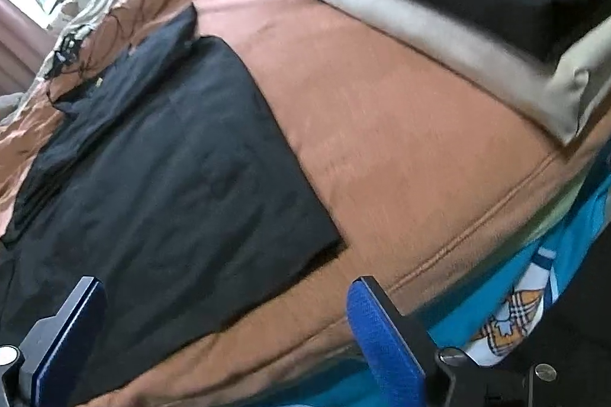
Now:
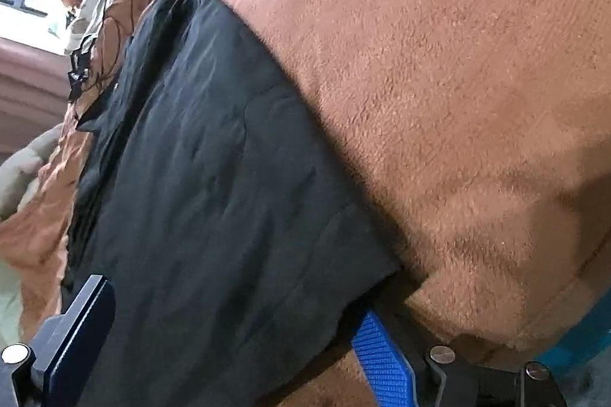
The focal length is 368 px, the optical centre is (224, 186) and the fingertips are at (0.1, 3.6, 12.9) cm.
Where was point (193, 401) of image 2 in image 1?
[171, 321]
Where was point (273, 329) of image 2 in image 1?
[253, 270]
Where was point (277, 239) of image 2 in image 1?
[265, 220]
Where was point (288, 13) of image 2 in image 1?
[293, 93]
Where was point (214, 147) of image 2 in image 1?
[225, 161]
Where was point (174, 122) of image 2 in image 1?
[182, 133]
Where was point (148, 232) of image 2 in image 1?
[139, 210]
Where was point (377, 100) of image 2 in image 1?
[333, 163]
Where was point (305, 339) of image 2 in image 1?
[279, 273]
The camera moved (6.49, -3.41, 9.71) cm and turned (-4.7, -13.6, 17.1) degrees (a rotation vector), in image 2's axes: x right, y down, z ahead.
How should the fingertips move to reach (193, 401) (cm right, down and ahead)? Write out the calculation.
In image 1: (171, 321)
Lens distortion: too large to triangulate
Depth by eye ≈ 15.9 cm
Right of the camera ≈ -1.6 cm
Down from the camera ≈ 10.6 cm
Offset = (right, down, depth) − fingertips = (-1.6, 10.6, 15.9) − (0.1, 3.6, 12.9) = (-1.7, 7.0, 3.0) cm
Between the fingers? no
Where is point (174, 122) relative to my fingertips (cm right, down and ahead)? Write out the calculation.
In image 1: (182, 133)
Lens distortion: small
With the camera's turn undone = (182, 133) rotated by (4.7, 13.6, -17.1) degrees = (250, 104)
Parallax in x = 250 − 174 = 76 px
Pixels from centre = 250 − 224 = 26 px
Depth = (focal length × move right − pixels from centre × move ahead) / parallax = (368 × 6.49 − 26 × 9.71) / 76 = (2388.32 − 252.46) / 76 = 2135.86 / 76 = 28.1 cm
Right of the camera = (x − centre x) × depth / focal length = (174 − 224) × 28.1 / 368 = -3.8 cm
Down from the camera = (y − centre y) × depth / focal length = (122 − 186) × 28.1 / 368 = -4.9 cm
Offset = (right, down, depth) − fingertips = (-3.8, -4.9, 28.1) − (0.1, 3.6, 12.9) = (-3.9, -8.5, 15.2) cm
Between the fingers? no
